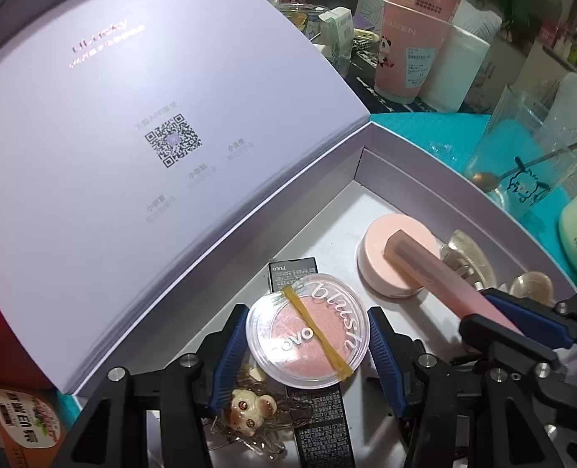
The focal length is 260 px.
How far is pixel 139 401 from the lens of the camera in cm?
6.2

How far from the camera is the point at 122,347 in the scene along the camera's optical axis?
80 millimetres

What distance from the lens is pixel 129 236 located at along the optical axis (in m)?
0.084

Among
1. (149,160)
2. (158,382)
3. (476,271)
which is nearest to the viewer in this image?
(158,382)

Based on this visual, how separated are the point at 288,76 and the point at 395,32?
0.202m

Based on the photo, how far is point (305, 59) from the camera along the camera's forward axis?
0.129 meters

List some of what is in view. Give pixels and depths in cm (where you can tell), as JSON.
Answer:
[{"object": "long pink tube", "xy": [432, 273], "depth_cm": 11.3}, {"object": "round pink compact", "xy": [392, 228], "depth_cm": 14.5}, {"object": "bear hair clip", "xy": [250, 410], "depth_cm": 7.9}, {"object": "black carton", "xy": [324, 433], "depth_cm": 9.0}, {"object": "open lavender box", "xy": [428, 172], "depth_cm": 14.2}, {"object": "round clear blush compact", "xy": [307, 333]}]

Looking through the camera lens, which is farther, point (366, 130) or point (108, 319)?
point (366, 130)

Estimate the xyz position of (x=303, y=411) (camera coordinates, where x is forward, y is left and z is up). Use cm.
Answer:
(9.5, -0.6, -8.0)

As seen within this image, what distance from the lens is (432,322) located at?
0.135m

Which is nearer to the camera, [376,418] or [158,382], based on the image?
[158,382]

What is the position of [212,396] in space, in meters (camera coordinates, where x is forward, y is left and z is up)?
(0.064, 0.024, -0.049)

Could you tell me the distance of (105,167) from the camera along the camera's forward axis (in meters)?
0.081

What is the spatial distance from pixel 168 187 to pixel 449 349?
0.577ft

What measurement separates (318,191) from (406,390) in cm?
11.7

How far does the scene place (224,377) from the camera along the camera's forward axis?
0.074 m

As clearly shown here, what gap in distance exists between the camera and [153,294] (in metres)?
0.087

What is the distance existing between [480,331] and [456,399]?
0.166ft
